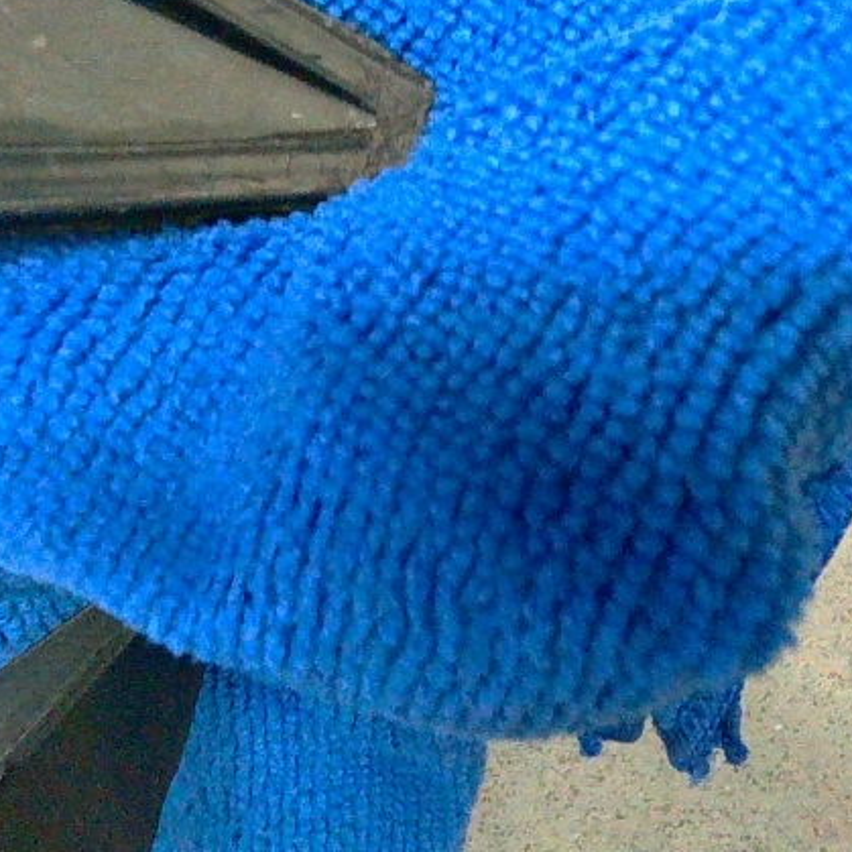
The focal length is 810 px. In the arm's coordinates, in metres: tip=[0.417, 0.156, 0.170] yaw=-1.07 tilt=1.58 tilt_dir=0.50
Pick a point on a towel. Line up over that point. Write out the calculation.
Towel: at (493, 385)
Spot straight below the gripper: (536, 555)
Gap right in the picture ≈ -0.005 m
Gap up in the picture ≈ -0.024 m, ignoring height (the point only appears above the landing spot because of the viewpoint)
Picture right, in the arm's axes = (cos(yaw), sin(yaw)) = (cos(-1.07), sin(-1.07)) = (0.480, -0.877)
Picture up, in the arm's axes = (-sin(yaw), cos(yaw)) = (0.877, 0.480)
Move = gap right × picture right + gap up × picture up = -0.005 × (0.480, -0.877) + (-0.024) × (0.877, 0.480) = (-0.023, -0.007) m
New position = tip + move = (0.417, 0.156) + (-0.023, -0.007) = (0.394, 0.149) m
Length of the move = √((-0.023)² + (-0.007)²) = 0.024 m
Already lined up (within 0.02 m)? 0.024 ≥ 0.02, so no
